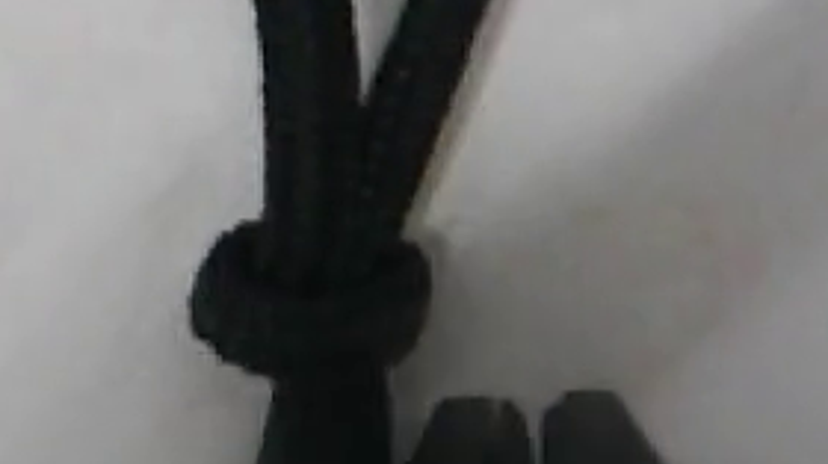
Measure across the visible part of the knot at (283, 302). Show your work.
Actual size ≈ 2.0 cm
Edge pixels: (194, 291), (423, 321)
Apparent size = √((423 − 194)² + (321 − 291)²) = 231 px
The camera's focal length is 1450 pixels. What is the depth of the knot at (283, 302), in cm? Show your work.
Depth = focal length × actual size ÷ apparent size = 1450 × 2.0 ÷ 231 = 12.6 cm
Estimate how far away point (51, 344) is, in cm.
14.6
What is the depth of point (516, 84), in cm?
12.7
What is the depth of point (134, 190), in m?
0.138
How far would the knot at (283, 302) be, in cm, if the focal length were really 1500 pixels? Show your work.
Depth = focal length × actual size ÷ apparent size = 1500 × 2.0 ÷ 231 = 13.0 cm
